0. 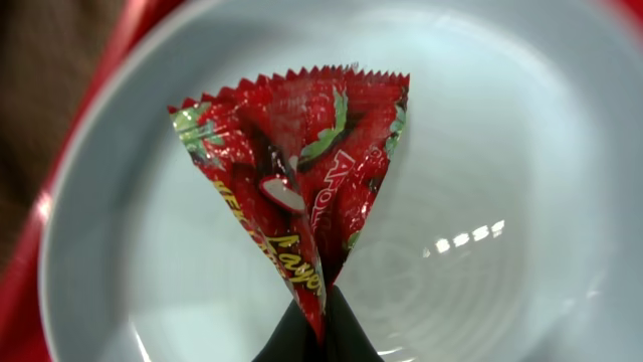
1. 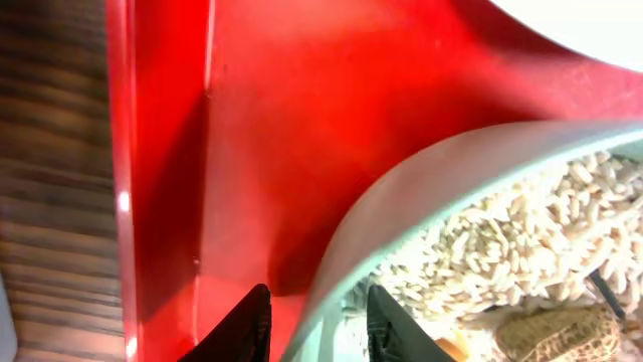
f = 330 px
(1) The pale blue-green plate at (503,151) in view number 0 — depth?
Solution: 109 mm
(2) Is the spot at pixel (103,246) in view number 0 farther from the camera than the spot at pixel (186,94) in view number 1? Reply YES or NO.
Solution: YES
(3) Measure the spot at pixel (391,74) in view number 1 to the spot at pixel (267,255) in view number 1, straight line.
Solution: 62 mm
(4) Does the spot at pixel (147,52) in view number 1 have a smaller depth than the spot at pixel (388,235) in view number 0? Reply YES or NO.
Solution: YES
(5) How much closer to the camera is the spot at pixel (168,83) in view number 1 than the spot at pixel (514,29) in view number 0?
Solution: 29 mm
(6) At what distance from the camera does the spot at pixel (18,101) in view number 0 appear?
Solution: 85 mm
